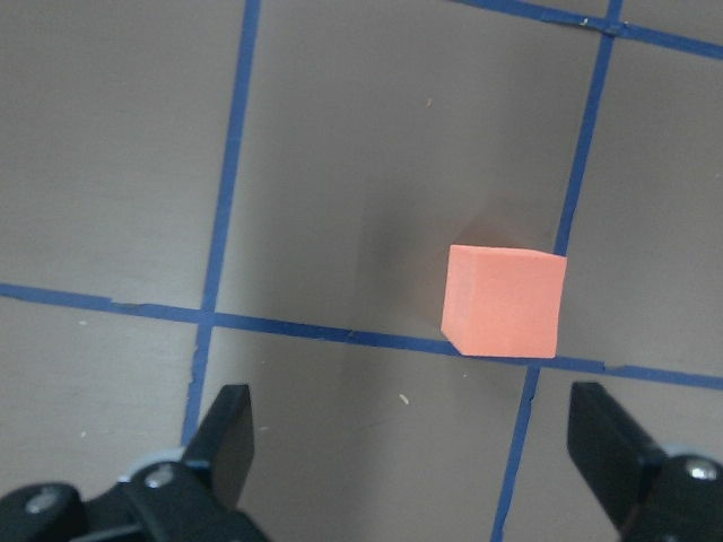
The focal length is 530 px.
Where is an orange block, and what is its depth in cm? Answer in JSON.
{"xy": [503, 294], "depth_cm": 31.9}
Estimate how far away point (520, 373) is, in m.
0.39
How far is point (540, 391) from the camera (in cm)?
39.8
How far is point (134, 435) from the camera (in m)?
0.37
